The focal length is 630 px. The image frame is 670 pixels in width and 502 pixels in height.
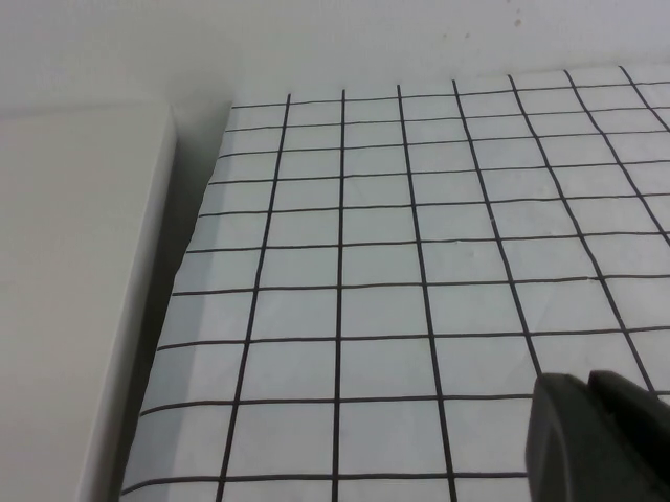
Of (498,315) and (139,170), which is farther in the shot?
(139,170)

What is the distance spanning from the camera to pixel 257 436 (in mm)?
300

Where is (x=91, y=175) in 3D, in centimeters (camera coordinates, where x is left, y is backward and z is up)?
(18.8, -50.1, 6.7)

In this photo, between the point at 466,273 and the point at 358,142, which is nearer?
the point at 466,273

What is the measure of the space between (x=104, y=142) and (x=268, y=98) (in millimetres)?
151

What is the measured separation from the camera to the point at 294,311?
0.364 meters

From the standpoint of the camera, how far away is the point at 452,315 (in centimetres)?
35.3

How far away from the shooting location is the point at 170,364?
13.33 inches

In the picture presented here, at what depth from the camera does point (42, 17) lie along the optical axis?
1.776 feet

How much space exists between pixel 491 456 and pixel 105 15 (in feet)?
1.551

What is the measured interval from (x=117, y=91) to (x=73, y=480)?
402mm

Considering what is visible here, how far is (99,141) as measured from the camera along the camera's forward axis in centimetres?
54.3

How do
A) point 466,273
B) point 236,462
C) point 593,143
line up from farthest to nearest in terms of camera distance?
point 593,143
point 466,273
point 236,462

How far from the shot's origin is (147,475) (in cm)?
28.8

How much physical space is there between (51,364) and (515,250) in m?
0.276

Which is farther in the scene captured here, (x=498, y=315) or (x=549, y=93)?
(x=549, y=93)

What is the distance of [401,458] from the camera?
28.6 cm

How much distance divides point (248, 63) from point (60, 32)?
16.2 centimetres

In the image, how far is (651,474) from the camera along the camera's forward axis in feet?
0.256

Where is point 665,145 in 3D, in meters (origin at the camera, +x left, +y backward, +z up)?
(-0.248, -0.474, 0.085)

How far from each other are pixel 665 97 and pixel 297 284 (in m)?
0.366

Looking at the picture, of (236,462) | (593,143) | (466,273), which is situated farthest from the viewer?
(593,143)

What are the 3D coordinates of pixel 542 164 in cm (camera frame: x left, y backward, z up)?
(-15.5, -46.5, 7.0)
